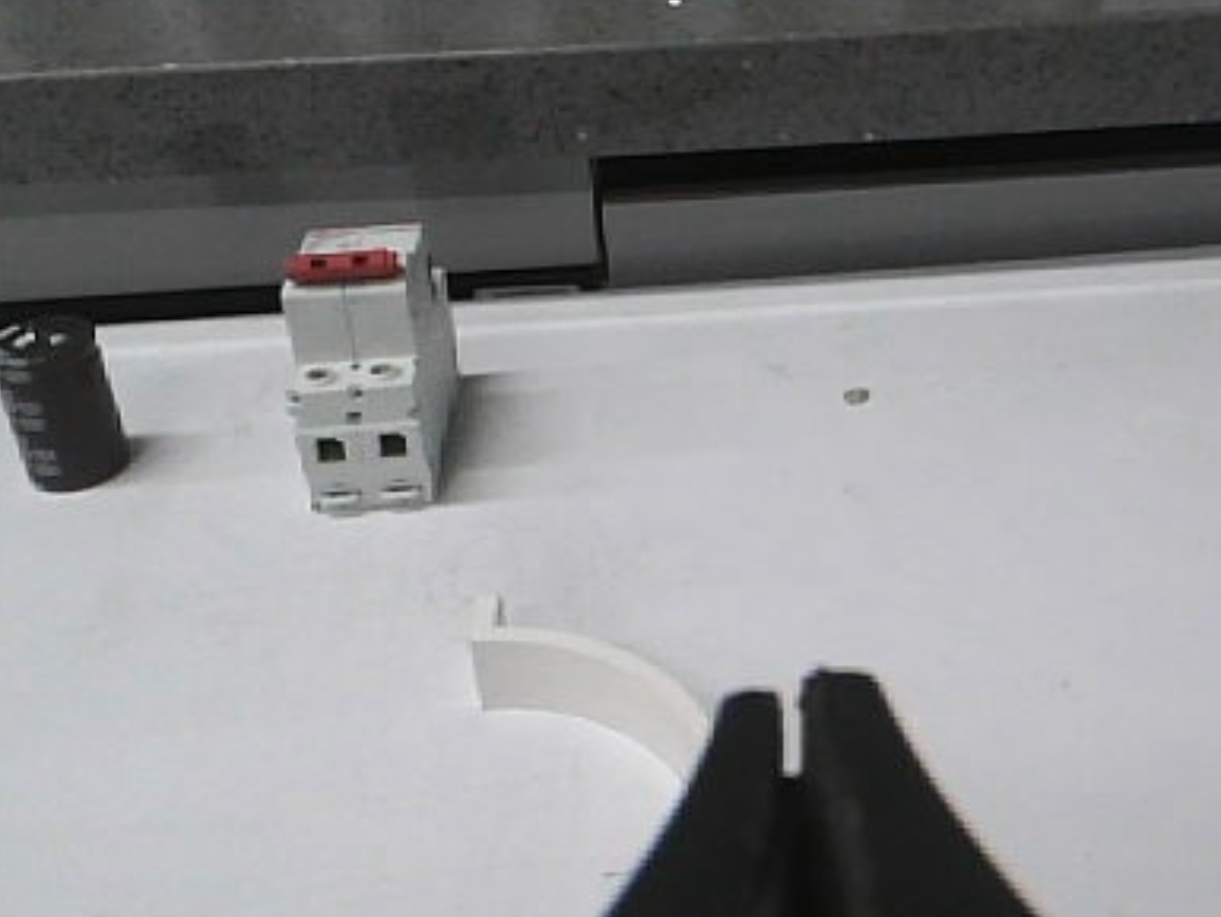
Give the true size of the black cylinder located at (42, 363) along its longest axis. 52 mm
